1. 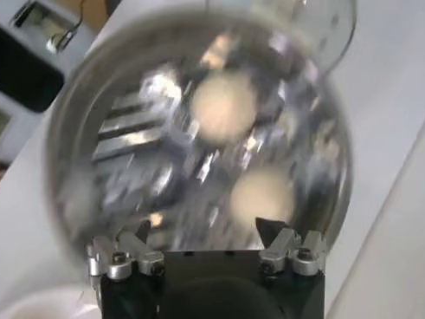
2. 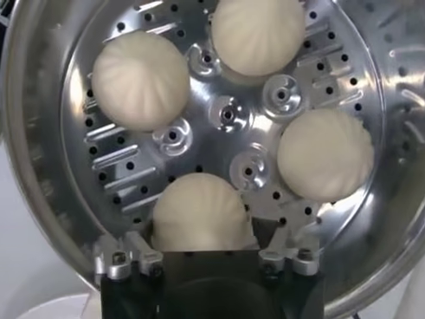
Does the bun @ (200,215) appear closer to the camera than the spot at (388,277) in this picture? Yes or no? no
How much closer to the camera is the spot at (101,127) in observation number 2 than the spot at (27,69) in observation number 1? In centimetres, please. 59.8 centimetres
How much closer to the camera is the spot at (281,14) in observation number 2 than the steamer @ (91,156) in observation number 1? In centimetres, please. 10.7 centimetres
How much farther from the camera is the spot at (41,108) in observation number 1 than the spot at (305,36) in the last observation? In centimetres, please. 68.6 centimetres
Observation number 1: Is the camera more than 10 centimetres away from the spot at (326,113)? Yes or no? yes
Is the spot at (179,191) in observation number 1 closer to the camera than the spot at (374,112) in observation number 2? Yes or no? no
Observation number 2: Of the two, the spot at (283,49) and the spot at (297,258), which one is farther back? the spot at (283,49)
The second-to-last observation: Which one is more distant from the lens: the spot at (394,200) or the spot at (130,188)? the spot at (394,200)
